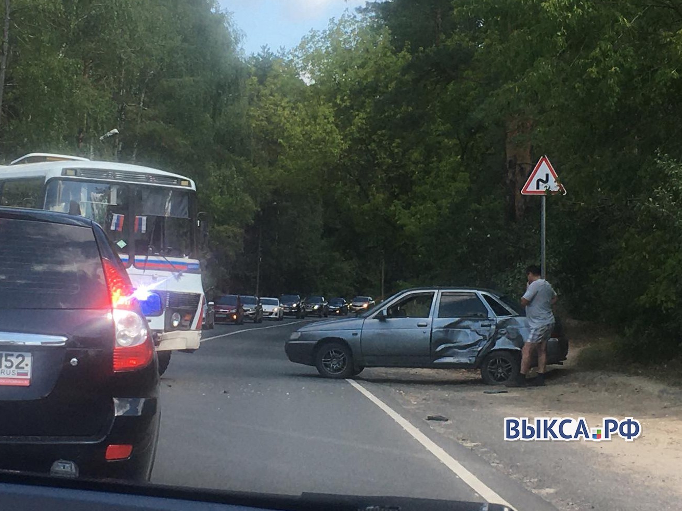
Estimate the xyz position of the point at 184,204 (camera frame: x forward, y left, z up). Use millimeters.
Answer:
(17935, 2565, 838)

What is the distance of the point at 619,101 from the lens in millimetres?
16498

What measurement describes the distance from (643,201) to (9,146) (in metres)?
27.3

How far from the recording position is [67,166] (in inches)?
685

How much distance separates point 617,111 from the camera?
658 inches

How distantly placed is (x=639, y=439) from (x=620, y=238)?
9.51 m

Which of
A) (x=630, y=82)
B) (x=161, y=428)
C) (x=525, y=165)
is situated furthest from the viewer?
(x=525, y=165)

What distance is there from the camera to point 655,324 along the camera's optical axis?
17996 millimetres

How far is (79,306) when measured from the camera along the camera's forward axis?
5.42 metres

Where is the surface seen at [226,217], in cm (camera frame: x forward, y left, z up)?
(7215, 756, 254)

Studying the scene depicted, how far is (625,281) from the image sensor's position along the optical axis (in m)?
18.1

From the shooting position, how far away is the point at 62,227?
220 inches

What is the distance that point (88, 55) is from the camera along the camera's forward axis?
4159 cm

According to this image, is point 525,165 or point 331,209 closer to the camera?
point 525,165

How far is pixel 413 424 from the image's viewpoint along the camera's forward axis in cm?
1189

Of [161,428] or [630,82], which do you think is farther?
[630,82]

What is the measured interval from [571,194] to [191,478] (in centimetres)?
1367

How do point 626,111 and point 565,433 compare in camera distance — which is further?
point 626,111

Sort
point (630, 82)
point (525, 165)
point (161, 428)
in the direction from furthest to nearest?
point (525, 165) → point (630, 82) → point (161, 428)

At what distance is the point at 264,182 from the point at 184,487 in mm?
66865

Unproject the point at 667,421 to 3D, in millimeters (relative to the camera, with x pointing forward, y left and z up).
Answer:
(12247, -3639, -1851)

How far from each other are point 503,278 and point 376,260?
95.8ft

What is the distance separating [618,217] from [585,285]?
187 inches
